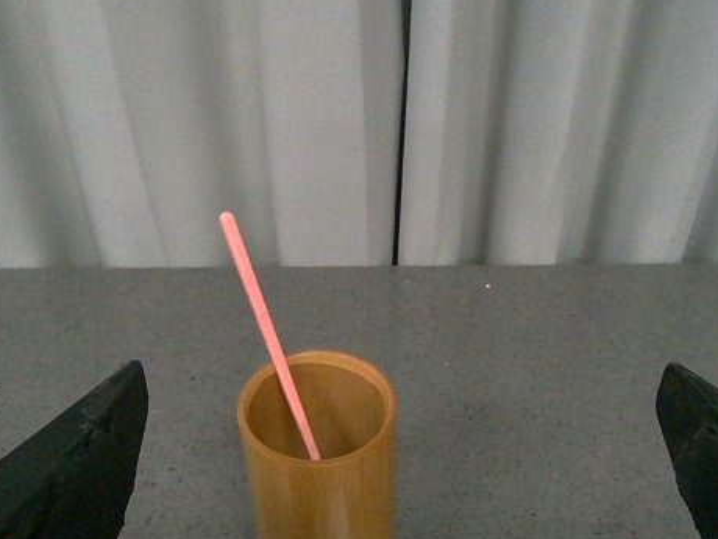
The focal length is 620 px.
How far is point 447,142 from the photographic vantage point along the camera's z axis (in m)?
0.59

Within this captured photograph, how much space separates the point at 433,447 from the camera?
455mm

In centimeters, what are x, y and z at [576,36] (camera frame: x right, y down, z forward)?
(19.1, -20.5, 54.1)

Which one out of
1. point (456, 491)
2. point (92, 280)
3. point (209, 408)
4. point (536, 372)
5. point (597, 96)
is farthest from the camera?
point (92, 280)

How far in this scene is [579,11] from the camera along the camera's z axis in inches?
20.89

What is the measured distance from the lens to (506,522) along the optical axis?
40.2cm

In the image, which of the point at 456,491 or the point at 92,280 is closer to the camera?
the point at 456,491

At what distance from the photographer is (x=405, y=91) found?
59.7 cm

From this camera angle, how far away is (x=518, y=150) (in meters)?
0.62

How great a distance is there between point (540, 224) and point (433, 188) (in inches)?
4.91

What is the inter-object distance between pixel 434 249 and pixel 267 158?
0.648 ft

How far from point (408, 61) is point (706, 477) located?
54.4 centimetres

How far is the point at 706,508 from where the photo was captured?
91 mm

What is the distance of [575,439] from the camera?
1.512 feet

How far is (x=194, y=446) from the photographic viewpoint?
45.5 cm

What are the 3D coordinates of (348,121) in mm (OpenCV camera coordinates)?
(-10, -138, 574)

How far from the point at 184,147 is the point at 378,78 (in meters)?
0.20

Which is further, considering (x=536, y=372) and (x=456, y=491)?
(x=536, y=372)

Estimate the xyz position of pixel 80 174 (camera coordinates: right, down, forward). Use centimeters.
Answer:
(-28.1, -9.6, 61.3)

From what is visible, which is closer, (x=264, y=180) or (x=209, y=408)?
(x=209, y=408)

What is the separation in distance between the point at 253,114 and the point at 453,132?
19.7 cm

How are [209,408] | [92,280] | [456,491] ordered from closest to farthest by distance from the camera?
[456,491]
[209,408]
[92,280]

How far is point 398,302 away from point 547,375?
15.6 cm
